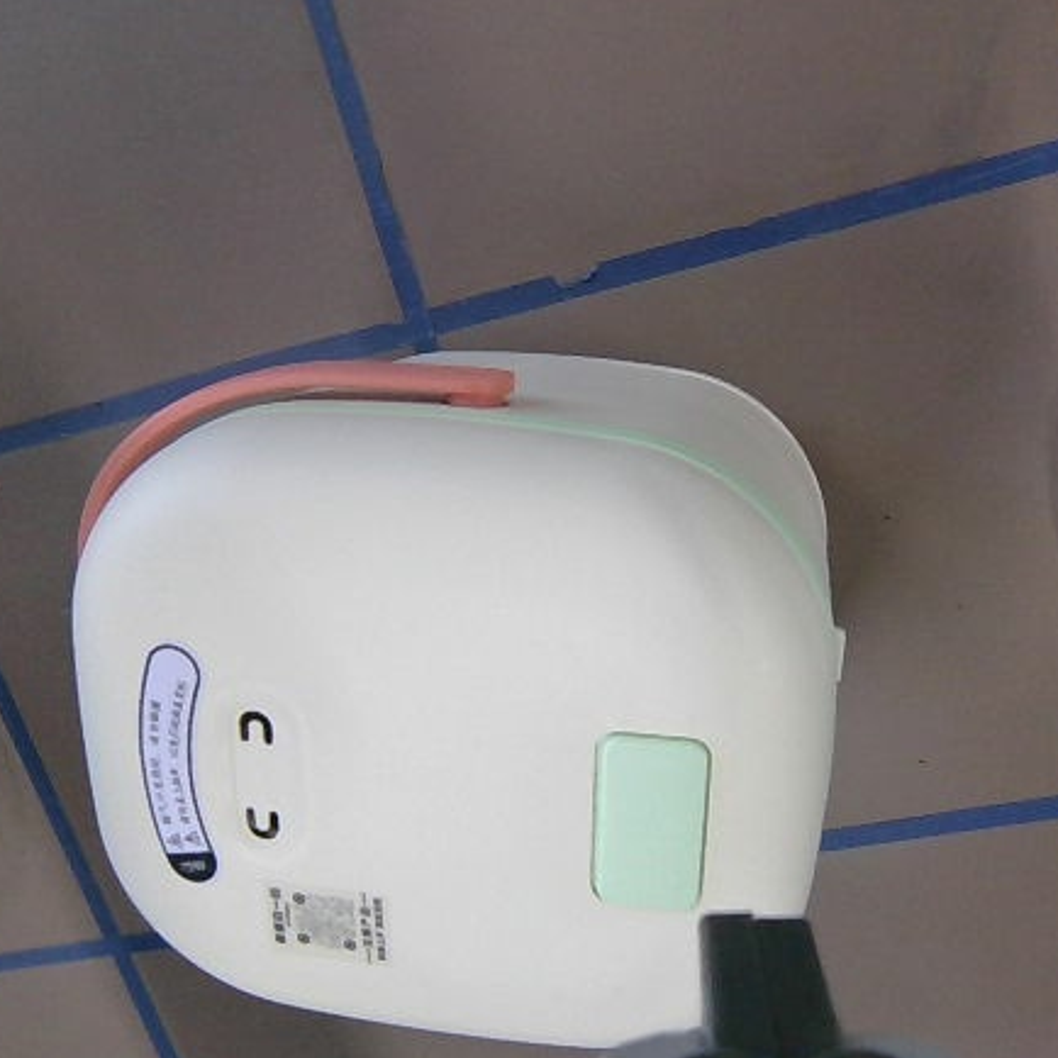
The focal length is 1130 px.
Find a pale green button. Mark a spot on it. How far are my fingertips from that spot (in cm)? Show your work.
Where the fingertips would meet: at (753, 986), depth: about 16.0 cm
Pale green button: at (652, 778), depth: about 25.2 cm
Forward = object depth - fingertip depth = 25.2 - 16.0 = 9.2 cm
Right of the fingertips: about -1.6 cm
Down from the fingertips: about -1.3 cm
Total distance = sqrt(forward^2 + right^2 + down^2) = sqrt(9.2^2 + (-1.6)^2 + (-1.3)^2) = 9.4 cm
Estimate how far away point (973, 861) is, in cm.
45.6
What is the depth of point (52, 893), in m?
0.539
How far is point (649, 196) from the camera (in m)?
0.392
